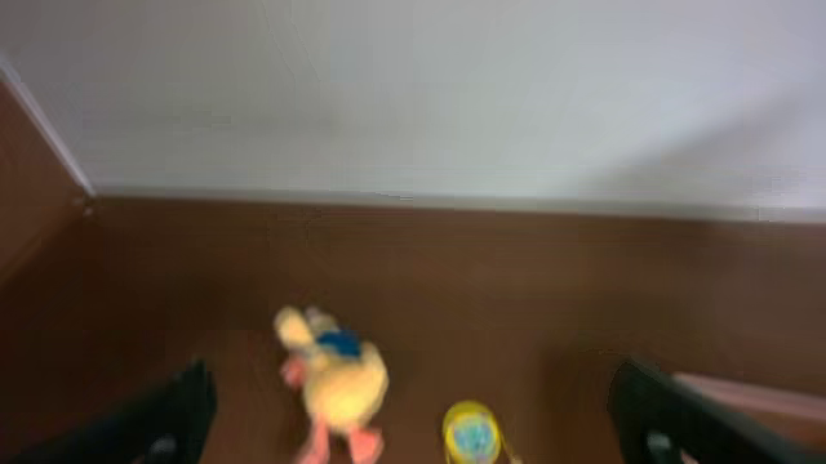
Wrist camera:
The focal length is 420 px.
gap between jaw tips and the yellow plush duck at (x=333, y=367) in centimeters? 31.2 cm
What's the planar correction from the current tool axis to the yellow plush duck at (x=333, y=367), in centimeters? 7.5 cm left / 20.9 cm down
